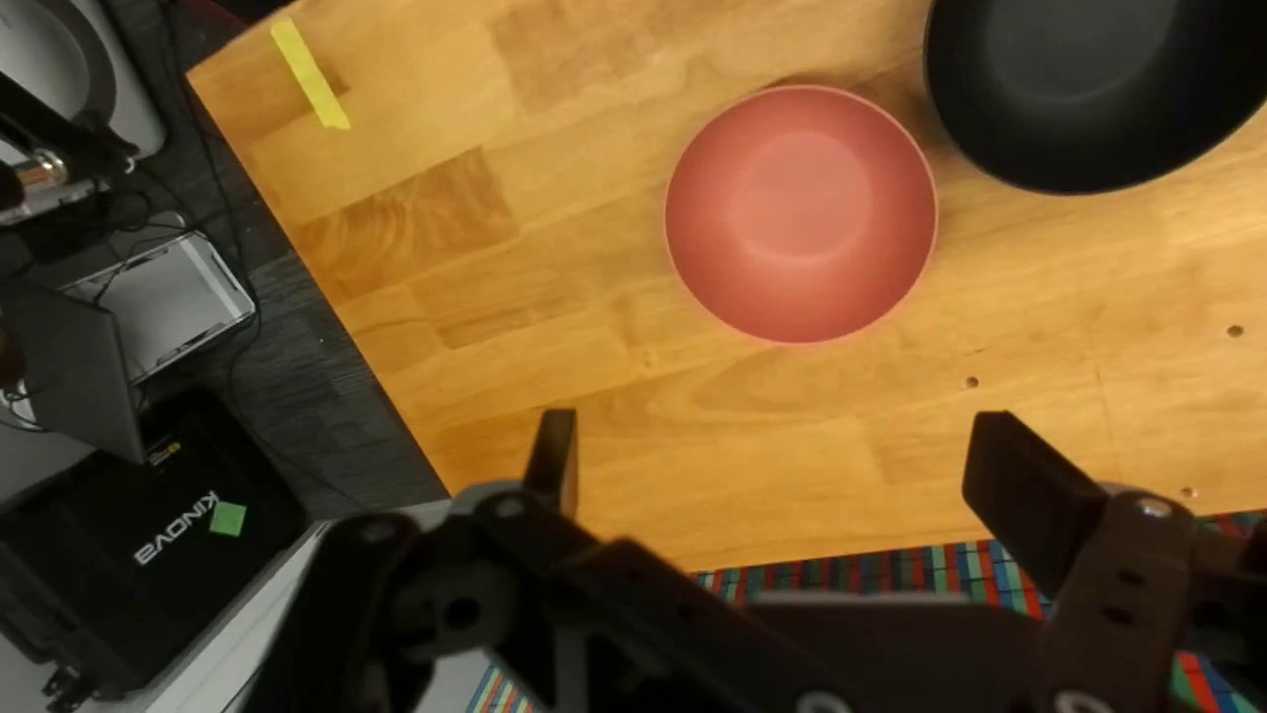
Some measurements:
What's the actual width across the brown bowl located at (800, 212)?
about 6.8 inches
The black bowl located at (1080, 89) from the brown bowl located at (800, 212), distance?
about 7.1 inches
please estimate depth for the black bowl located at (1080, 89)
about 17.1 inches
